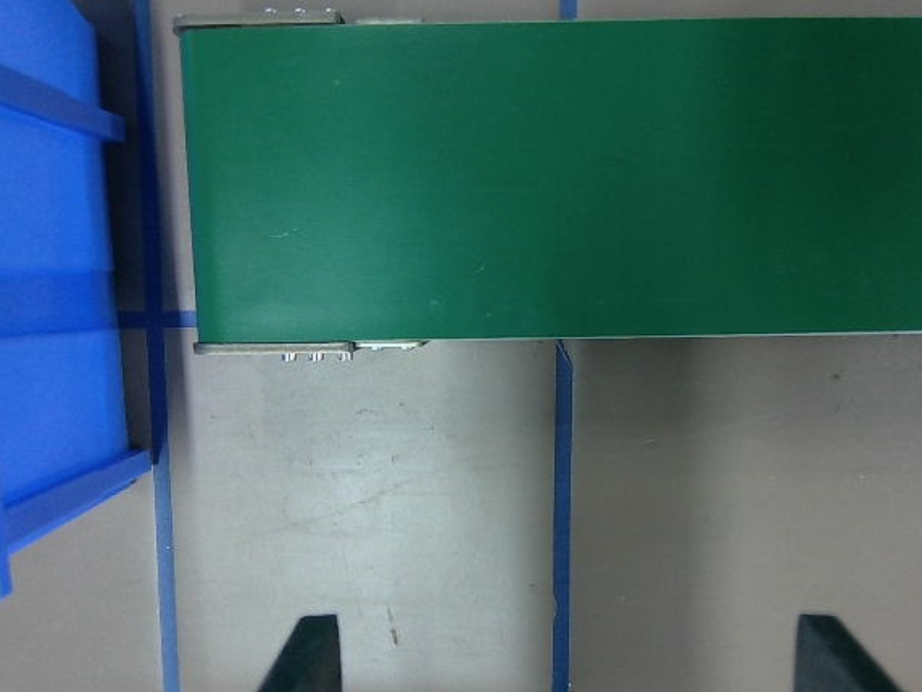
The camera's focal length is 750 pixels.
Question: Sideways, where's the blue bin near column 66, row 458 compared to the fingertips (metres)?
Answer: 0.242 m to the left.

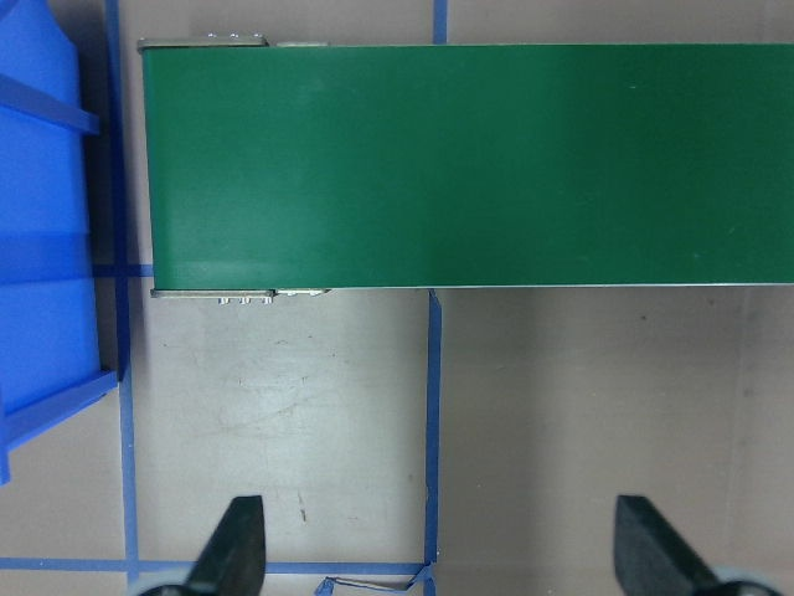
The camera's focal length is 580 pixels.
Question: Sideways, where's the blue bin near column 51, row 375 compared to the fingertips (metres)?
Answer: 0.244 m to the left.

